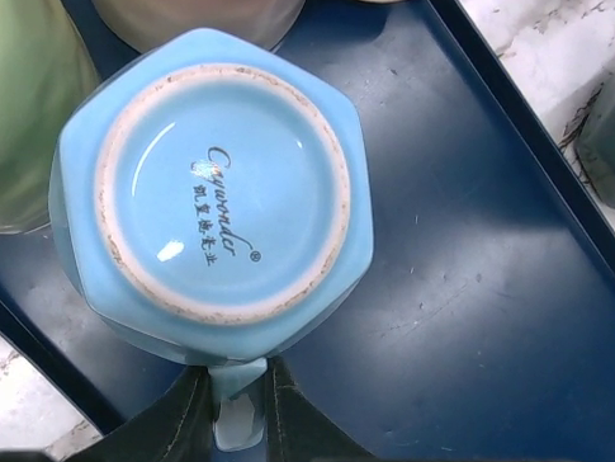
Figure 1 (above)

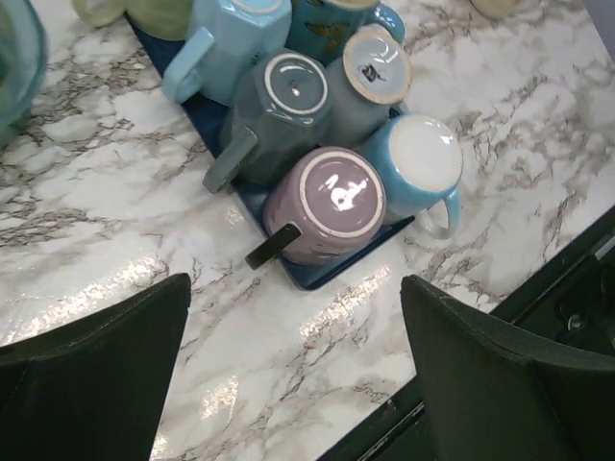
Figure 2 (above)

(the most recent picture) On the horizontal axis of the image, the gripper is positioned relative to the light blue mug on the left.
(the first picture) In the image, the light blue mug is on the left.
